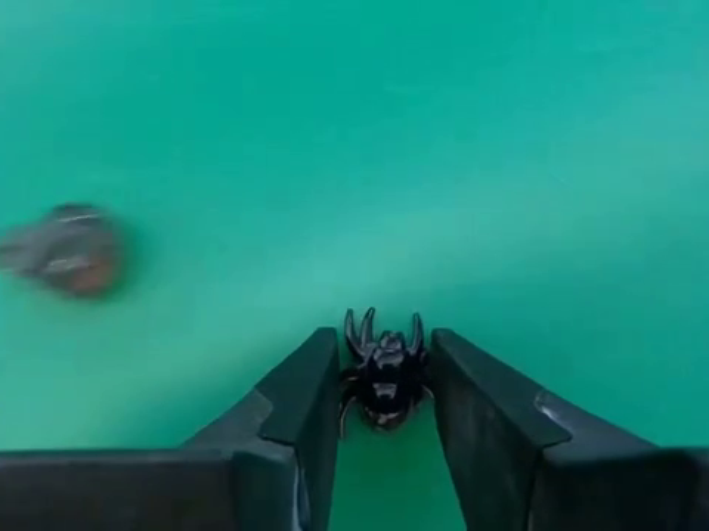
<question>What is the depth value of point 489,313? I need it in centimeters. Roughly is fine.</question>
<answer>11 cm</answer>
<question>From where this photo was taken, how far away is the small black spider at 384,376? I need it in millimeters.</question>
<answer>101 mm</answer>
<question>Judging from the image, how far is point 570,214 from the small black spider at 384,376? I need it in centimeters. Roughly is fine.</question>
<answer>6 cm</answer>
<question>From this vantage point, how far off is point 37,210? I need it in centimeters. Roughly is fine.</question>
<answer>10 cm</answer>
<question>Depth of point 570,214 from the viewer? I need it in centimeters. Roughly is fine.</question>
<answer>11 cm</answer>
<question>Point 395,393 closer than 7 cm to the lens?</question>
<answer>No</answer>
